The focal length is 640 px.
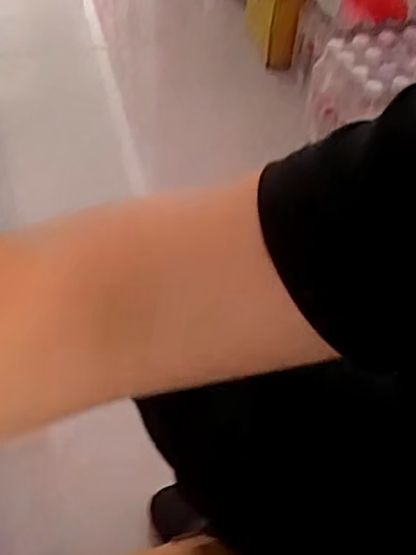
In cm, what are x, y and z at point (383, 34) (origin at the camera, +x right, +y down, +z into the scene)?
(36.1, -49.9, 136.7)

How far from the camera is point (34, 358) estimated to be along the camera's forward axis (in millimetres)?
300

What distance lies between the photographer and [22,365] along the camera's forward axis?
0.300 metres

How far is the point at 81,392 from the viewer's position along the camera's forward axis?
0.315m

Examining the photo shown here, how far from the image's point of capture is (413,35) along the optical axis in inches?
55.20

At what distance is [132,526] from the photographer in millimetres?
848

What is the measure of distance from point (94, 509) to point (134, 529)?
6.2cm

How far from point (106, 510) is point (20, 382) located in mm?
599

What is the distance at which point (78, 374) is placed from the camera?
1.012 ft

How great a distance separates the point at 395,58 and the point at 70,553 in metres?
1.064

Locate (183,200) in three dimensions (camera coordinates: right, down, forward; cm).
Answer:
(-1.1, -3.5, 30.1)

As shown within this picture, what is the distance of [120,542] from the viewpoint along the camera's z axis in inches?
33.29

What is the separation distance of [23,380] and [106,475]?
578mm

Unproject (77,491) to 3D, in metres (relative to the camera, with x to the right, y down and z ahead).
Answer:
(-0.174, 0.285, 0.828)

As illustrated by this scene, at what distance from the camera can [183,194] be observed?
0.308 meters

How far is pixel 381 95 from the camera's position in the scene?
4.013ft
